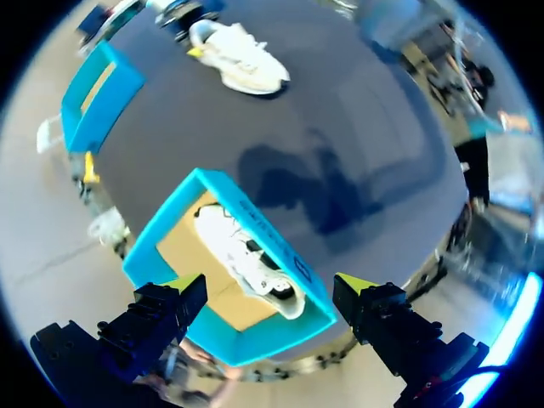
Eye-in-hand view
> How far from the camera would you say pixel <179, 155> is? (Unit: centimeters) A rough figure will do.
38 cm
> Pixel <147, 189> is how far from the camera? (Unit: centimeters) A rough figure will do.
39 cm
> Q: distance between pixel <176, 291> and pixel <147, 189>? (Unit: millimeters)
435 mm
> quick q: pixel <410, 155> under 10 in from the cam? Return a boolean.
false
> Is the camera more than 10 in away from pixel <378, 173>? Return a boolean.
true
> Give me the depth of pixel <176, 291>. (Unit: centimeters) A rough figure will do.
7 cm
